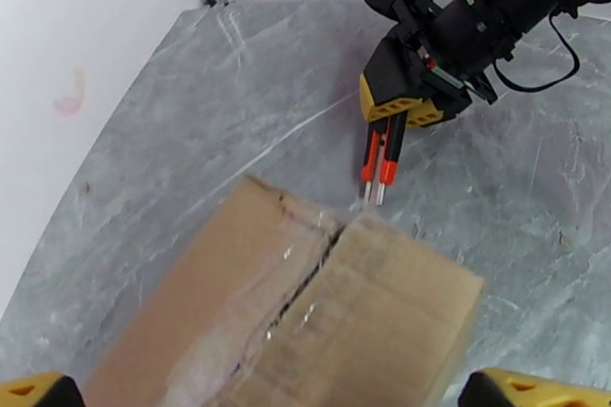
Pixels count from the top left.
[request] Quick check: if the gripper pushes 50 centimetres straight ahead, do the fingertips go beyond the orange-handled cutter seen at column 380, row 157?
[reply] Yep
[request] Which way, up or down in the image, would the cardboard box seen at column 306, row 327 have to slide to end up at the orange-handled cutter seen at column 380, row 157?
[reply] Up
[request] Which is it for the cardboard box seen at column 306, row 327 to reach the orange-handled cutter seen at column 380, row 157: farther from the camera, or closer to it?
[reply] Farther
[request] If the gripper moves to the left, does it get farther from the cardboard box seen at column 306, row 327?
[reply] Yep
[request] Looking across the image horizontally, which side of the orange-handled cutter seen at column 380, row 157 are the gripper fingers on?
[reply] Left
